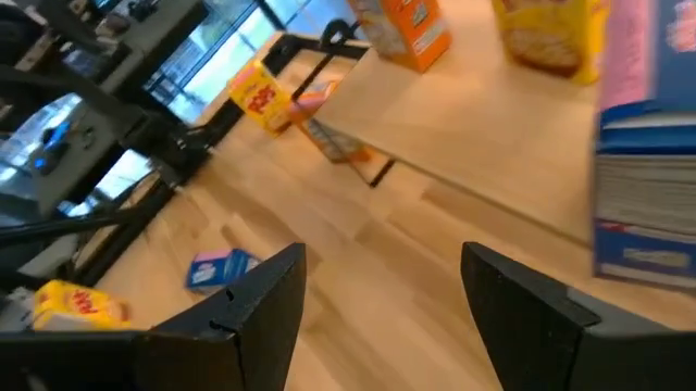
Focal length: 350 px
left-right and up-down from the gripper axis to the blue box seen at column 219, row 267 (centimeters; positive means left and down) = +15.5, +14.6
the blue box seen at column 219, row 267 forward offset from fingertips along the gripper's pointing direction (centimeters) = 22.6
